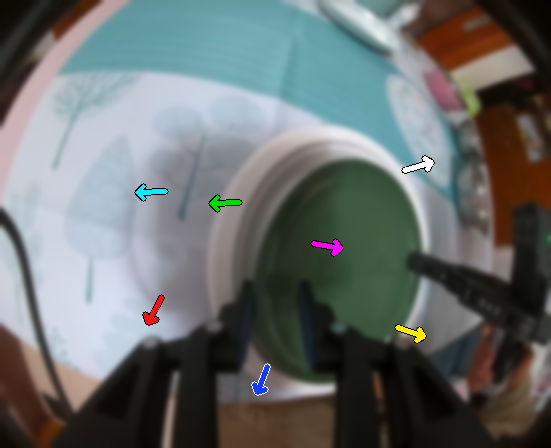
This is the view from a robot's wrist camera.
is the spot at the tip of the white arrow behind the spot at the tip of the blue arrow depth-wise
yes
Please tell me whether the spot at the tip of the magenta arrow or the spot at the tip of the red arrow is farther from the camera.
the spot at the tip of the magenta arrow
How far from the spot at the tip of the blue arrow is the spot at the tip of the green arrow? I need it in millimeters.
about 153 millimetres
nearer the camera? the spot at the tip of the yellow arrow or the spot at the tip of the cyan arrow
the spot at the tip of the cyan arrow
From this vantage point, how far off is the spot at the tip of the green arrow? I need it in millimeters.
about 135 millimetres
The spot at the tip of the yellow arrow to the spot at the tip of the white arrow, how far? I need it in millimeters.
about 263 millimetres
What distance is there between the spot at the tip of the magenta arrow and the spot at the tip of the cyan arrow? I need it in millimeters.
about 147 millimetres
